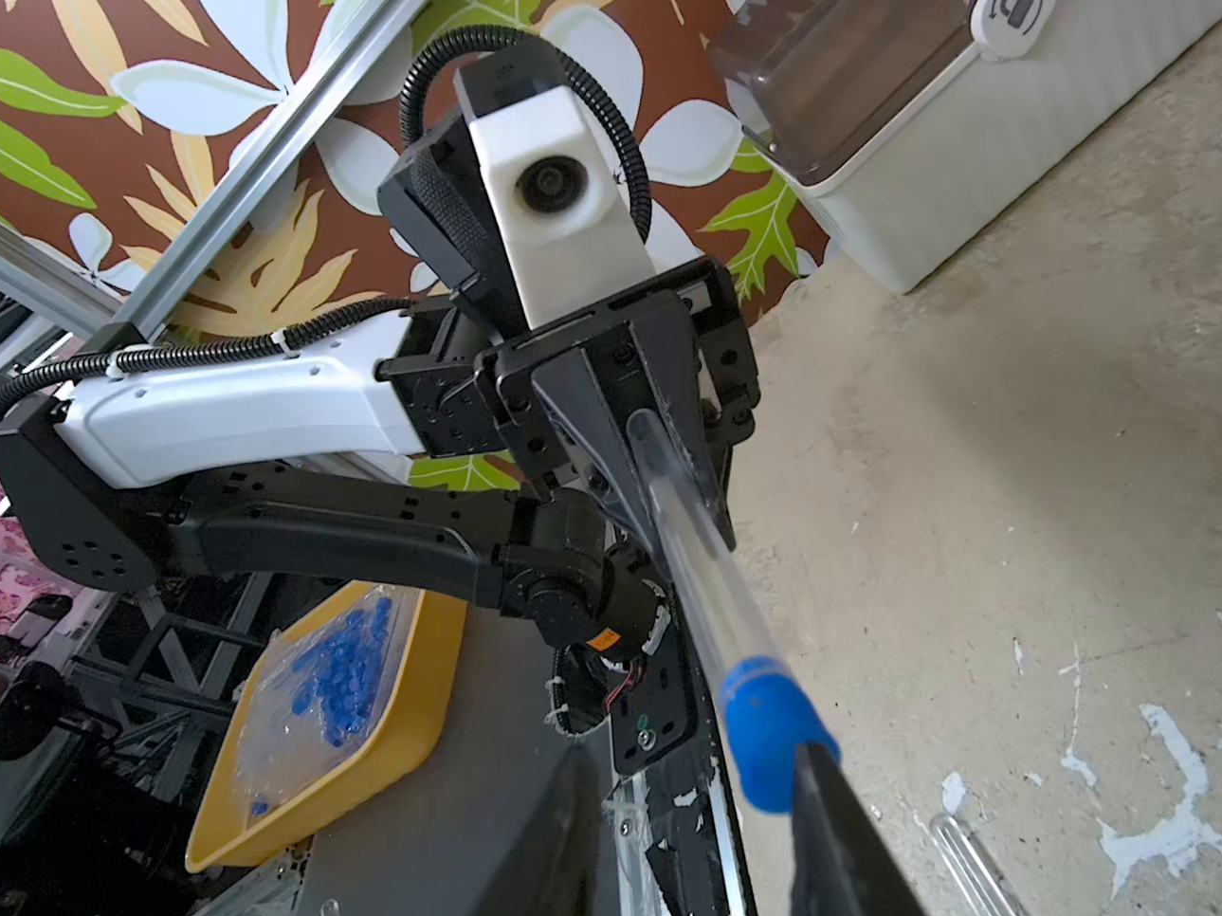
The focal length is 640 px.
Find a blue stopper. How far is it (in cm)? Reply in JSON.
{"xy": [767, 735], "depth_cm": 9.9}
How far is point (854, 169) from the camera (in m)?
0.454
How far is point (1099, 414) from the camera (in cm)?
37.3
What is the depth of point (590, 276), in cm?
22.2
